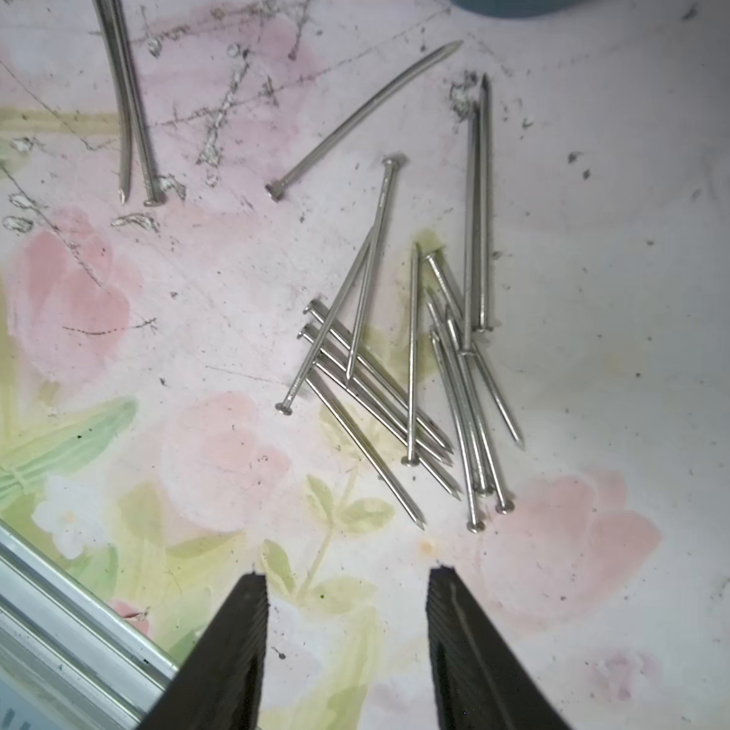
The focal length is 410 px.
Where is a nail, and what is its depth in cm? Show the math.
Position in the image: (334, 406)
Endpoints: (309, 375), (425, 526)
Apparent size = √((425 − 309)² + (526 − 375)²) = 190 px
Actual size ≈ 7.3 cm
Depth = focal length × actual size / apparent size = 410 × 7.3 / 190 = 15.8 cm
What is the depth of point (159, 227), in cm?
16.3
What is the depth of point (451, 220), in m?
0.140
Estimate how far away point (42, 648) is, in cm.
23.0
